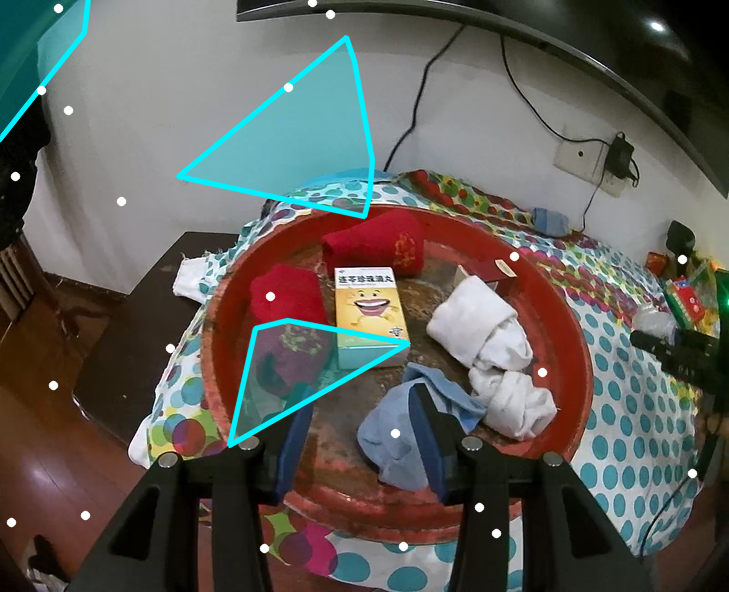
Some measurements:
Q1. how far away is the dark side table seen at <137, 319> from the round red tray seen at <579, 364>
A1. Approximately 64.4 cm.

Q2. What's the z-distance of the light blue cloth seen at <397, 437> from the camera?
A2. Estimated at 14.1 cm.

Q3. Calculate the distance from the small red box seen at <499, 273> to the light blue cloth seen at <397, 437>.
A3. Looks like 19.9 cm.

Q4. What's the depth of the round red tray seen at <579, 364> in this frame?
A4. Around 18.3 cm.

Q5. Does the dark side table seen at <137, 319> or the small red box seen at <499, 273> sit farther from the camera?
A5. The dark side table sits farther back.

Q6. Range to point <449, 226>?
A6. Depth: 31.2 cm.

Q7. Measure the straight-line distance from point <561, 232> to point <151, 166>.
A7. Around 87.9 cm.

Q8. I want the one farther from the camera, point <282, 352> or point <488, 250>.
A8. Looks like point <488, 250>.

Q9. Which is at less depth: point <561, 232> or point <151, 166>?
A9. Point <561, 232>, I think.

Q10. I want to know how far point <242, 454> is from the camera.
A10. The depth is 6.9 cm.

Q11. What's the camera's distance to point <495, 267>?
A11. Its depth is about 26.2 cm.

